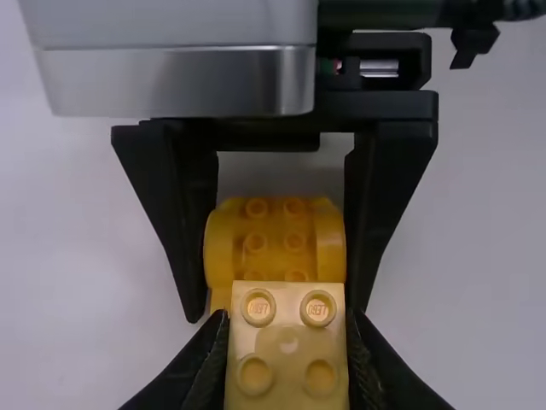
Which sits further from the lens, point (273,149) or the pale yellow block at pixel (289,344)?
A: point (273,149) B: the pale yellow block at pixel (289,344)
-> A
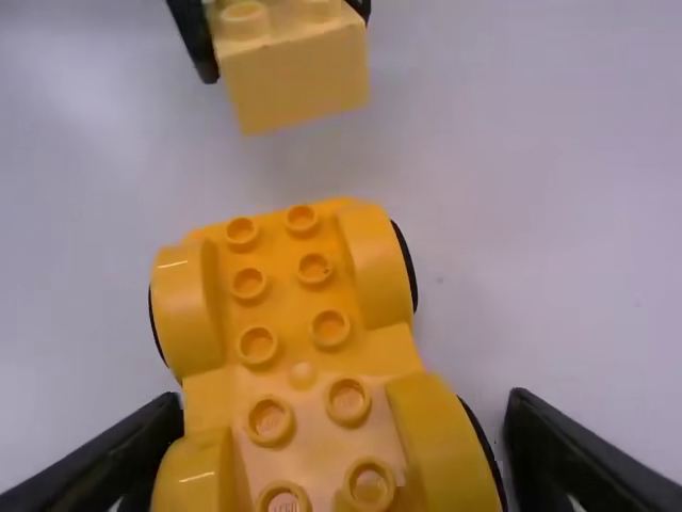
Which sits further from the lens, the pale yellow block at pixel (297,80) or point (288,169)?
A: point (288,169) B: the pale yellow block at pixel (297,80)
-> A
